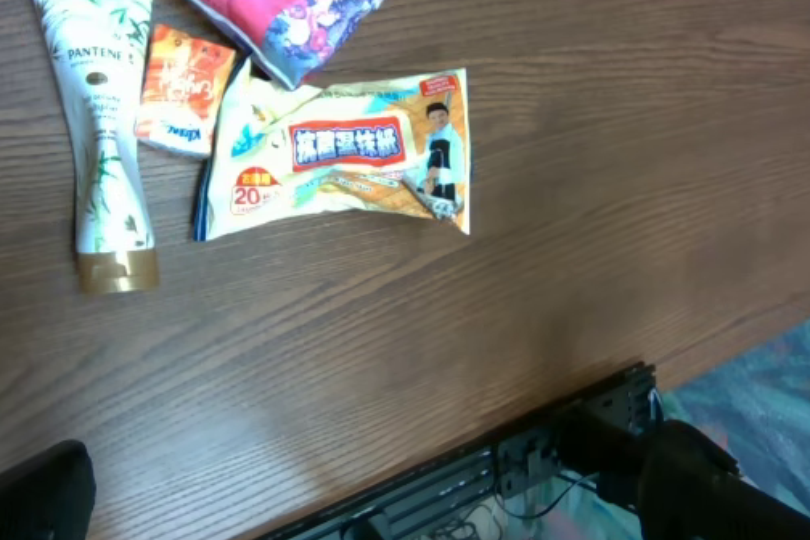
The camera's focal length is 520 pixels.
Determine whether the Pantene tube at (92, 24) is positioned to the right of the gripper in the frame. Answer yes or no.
No
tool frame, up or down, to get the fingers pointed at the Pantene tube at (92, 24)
Shift up.
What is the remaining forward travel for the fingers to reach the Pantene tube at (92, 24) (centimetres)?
Close to 27.5 centimetres.
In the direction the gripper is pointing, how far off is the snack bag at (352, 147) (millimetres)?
Approx. 319 millimetres.
